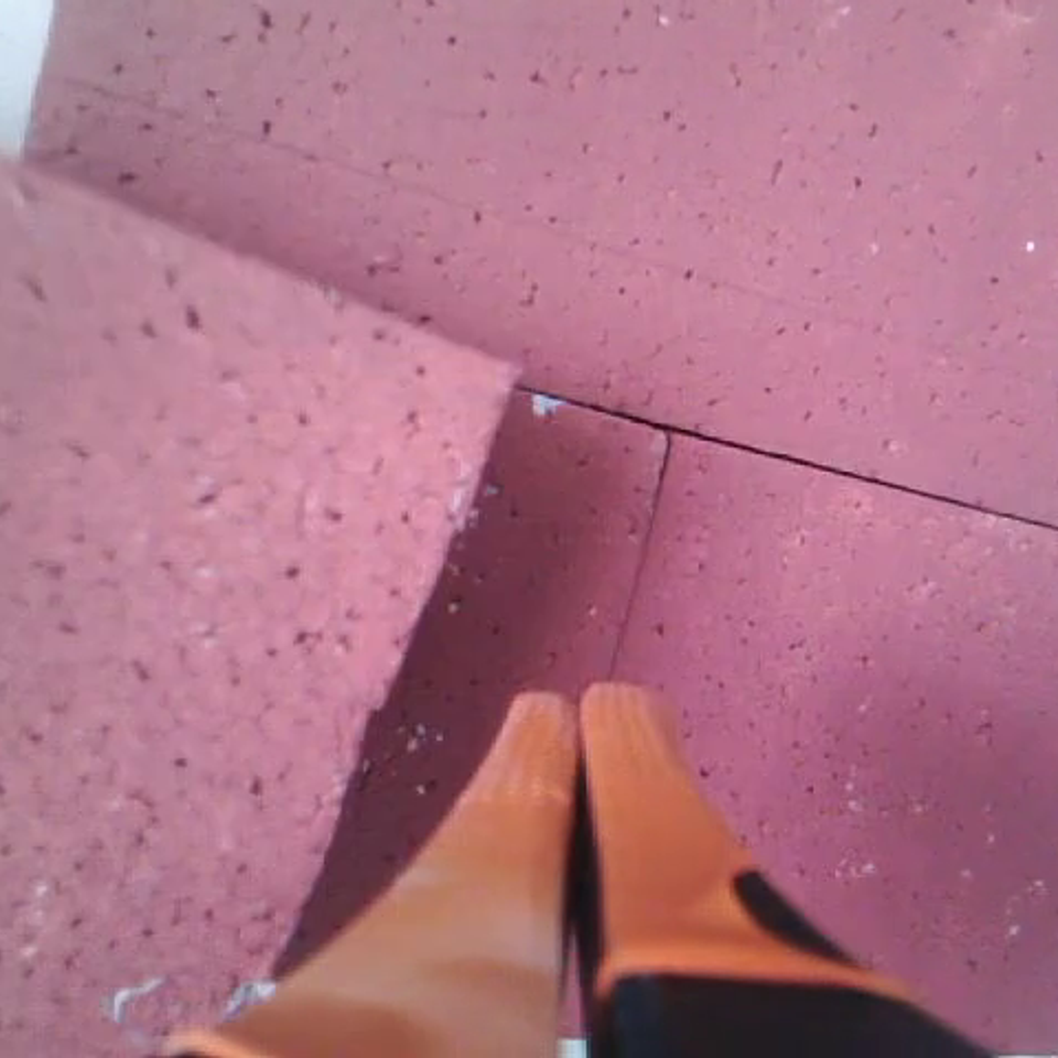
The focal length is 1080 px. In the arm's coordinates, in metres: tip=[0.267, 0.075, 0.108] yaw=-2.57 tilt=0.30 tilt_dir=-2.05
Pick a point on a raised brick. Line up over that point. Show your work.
Raised brick: pixel (133, 574)
Where the gripper would land: (469, 575)
Gap right in the image ≈ -0.048 m
Gap up in the image ≈ 0.018 m
Image right, in the arm's axes = (cos(yaw), sin(yaw)) = (cos(-2.57), sin(-2.57)) = (-0.841, -0.541)
Image up, in the arm's axes = (-sin(yaw), cos(yaw)) = (0.541, -0.841)
Move = gap right · image right + gap up · image up = -0.048 · (-0.841, -0.541) + 0.018 · (0.541, -0.841) = (0.050, 0.011) m
Goal = tip + move = (0.267, 0.075) + (0.050, 0.011) = (0.317, 0.086) m
Distance to move = √(0.050² + 0.011²) = 0.051 m
Lined up before the move (within 0.02 m)? 0.051 ≥ 0.02, so no
